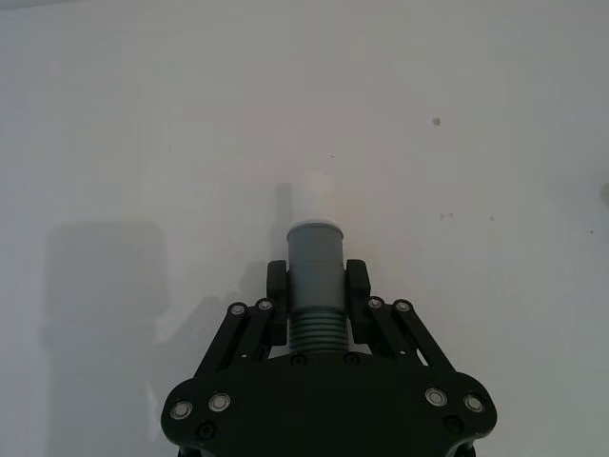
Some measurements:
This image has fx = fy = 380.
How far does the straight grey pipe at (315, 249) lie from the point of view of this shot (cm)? 15.5 cm
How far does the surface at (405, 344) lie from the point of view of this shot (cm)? 12.2 cm
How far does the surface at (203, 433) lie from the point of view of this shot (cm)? 8.5 cm
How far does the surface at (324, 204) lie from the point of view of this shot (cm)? 17.0 cm
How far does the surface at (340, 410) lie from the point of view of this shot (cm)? 8.8 cm
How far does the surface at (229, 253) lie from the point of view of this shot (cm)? 17.3 cm
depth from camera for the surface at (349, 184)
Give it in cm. 18.9 cm
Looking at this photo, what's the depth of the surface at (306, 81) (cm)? 21.7 cm
